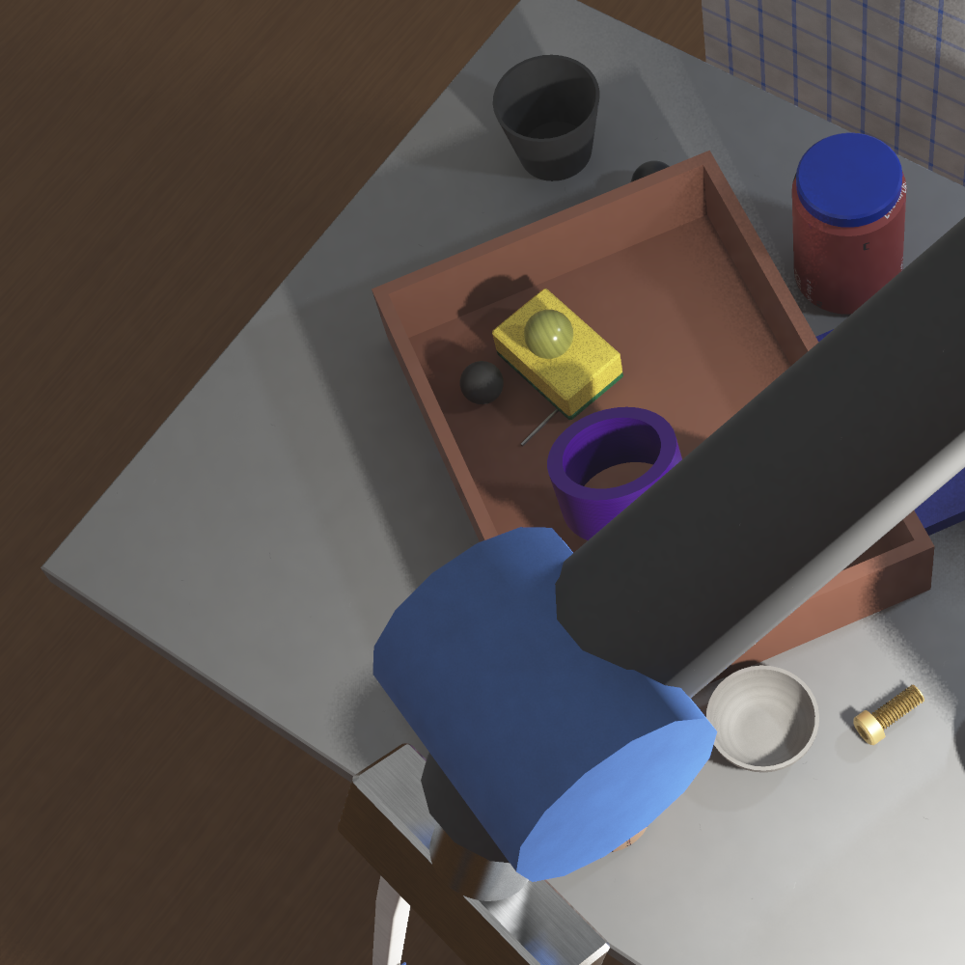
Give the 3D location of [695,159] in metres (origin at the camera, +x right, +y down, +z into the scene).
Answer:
(0.174, -0.264, 1.862)

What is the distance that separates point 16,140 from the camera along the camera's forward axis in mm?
2918

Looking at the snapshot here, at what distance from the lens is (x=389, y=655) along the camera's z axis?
1024 millimetres

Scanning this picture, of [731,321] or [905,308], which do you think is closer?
[905,308]

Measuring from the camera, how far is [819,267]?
180.8cm

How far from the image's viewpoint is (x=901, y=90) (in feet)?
7.624

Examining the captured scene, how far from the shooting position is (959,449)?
98.4 centimetres

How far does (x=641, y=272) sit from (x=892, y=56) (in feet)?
1.763

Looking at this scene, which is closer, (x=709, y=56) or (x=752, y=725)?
(x=752, y=725)

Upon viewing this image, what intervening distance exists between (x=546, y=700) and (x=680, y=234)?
39.27 inches

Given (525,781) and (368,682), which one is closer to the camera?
(525,781)

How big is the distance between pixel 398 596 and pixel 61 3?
150.1cm

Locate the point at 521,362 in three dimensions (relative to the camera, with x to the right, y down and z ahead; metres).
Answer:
(0.032, -0.097, 1.840)

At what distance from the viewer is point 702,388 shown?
184.4 cm

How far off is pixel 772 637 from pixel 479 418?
31.9 cm

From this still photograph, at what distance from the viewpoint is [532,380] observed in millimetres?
1851

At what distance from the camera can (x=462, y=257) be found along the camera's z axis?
1.849m
